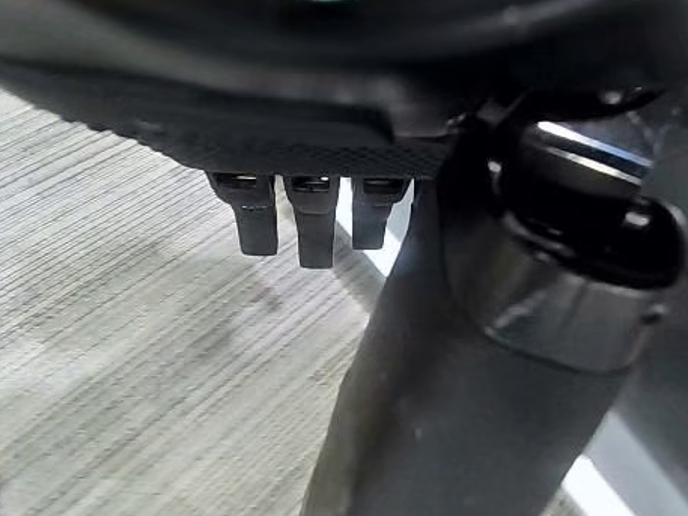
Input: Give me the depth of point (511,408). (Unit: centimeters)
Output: Point (511,408) sits about 6.6 cm away.
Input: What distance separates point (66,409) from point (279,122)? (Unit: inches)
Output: 22.7 in
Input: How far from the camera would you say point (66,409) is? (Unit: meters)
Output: Close to 0.519 m.
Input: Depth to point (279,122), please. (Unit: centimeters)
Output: Roughly 6.6 cm.
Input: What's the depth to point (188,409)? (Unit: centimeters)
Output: It's 54.3 cm away.
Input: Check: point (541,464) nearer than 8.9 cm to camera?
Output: yes
